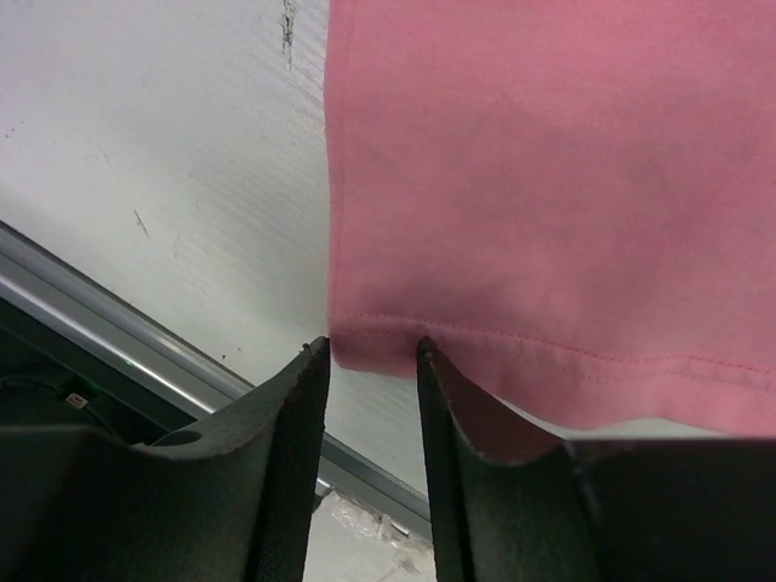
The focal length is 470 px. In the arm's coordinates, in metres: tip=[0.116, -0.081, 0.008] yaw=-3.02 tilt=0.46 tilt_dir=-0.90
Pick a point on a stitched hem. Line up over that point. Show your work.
Stitched hem: at (534, 366)
Where the gripper would land: (373, 365)
Offset right in the picture ≈ 0.049 m
Offset up in the picture ≈ 0.009 m
Picture right, in the arm's axes = (cos(yaw), sin(yaw)) = (cos(-3.02), sin(-3.02)) = (-0.993, -0.121)
Picture up, in the arm's axes = (-sin(yaw), cos(yaw)) = (0.121, -0.993)
Move = offset right * picture right + offset up * picture up = 0.049 * (-0.993, -0.121) + 0.009 * (0.121, -0.993) = (-0.048, -0.015) m
Target = tip + move = (0.116, -0.081) + (-0.048, -0.015) = (0.068, -0.096) m
Length of the move = sqrt((-0.048)^2 + (-0.015)^2) = 0.050 m
Lined up before the move (within 0.02 m)? 0.050 >= 0.02, so no
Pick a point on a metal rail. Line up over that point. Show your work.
Metal rail: at (109, 329)
Where the gripper would land: (373, 365)
Offset right in the picture ≈ -0.105 m
Offset up in the picture ≈ -0.003 m
Picture right, in the arm's axes = (cos(yaw), sin(yaw)) = (cos(-3.02), sin(-3.02)) = (-0.993, -0.121)
Picture up, in the arm's axes = (-sin(yaw), cos(yaw)) = (0.121, -0.993)
Move = offset right * picture right + offset up * picture up = -0.105 * (-0.993, -0.121) + (-0.003) * (0.121, -0.993) = (0.104, 0.016) m
Target = tip + move = (0.116, -0.081) + (0.104, 0.016) = (0.220, -0.065) m
Length of the move = sqrt(0.104^2 + 0.016^2) = 0.105 m
Lined up before the move (within 0.02 m)? 0.105 >= 0.02, so no
